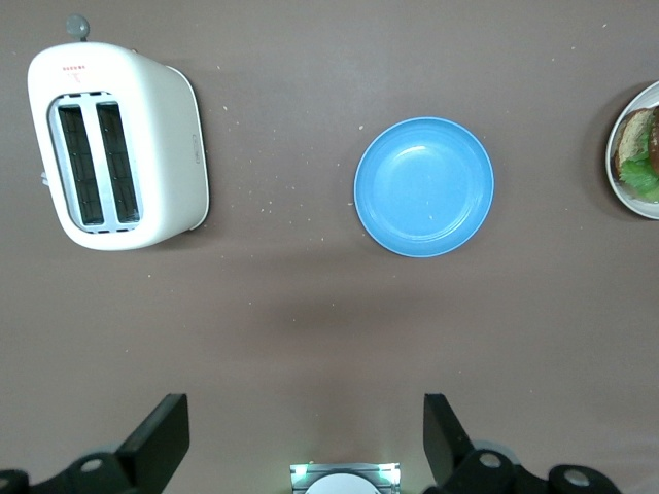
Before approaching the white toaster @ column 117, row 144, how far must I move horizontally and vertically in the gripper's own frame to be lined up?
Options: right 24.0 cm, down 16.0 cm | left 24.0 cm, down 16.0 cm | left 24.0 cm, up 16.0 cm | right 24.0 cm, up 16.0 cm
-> left 24.0 cm, up 16.0 cm
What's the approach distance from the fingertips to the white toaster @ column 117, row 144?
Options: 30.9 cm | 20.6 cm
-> 30.9 cm
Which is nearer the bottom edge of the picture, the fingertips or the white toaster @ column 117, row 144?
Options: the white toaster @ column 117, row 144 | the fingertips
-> the fingertips
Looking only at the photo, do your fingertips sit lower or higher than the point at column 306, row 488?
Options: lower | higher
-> higher
